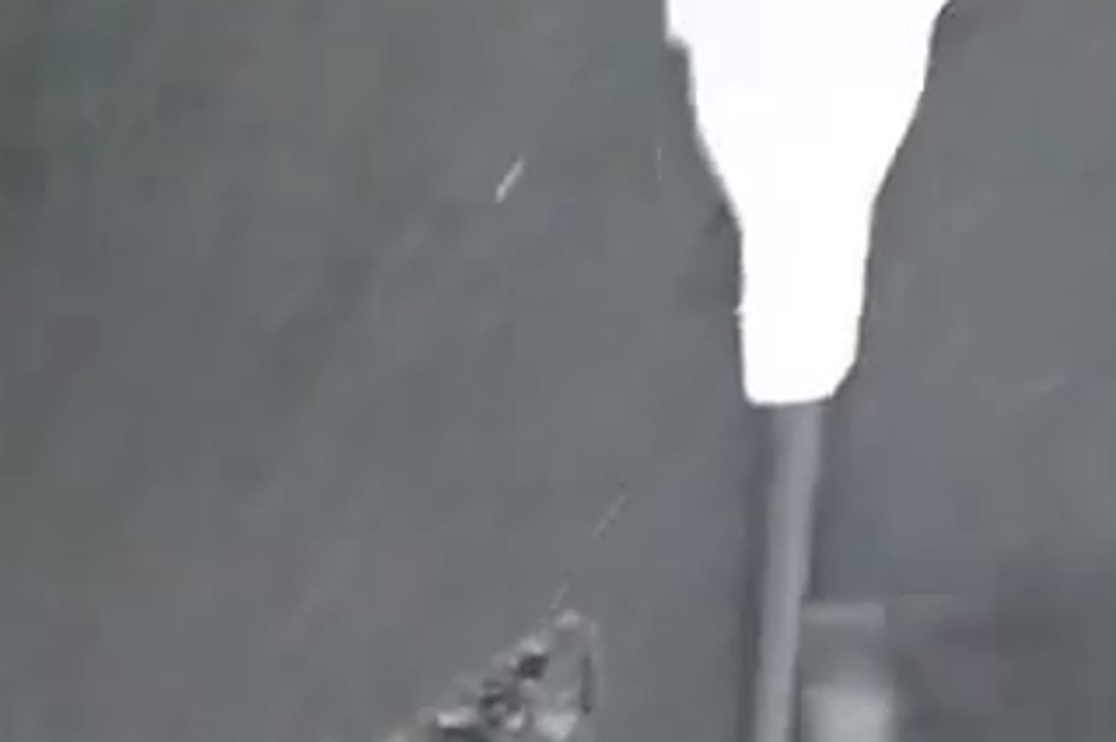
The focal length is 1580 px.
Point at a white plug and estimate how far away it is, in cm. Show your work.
Pixel: (809, 43)
Edge pixels: (686, 55), (913, 117)
Size in pixels = sqrt((913 - 686)^2 + (117 - 55)^2) = 235 px
Real size: about 2.2 cm
Depth = focal length * real size / size in pixels = 1580 * 2.2 / 235 = 14.8 cm
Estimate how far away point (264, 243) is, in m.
0.150
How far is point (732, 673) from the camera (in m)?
0.168
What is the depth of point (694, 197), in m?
0.157
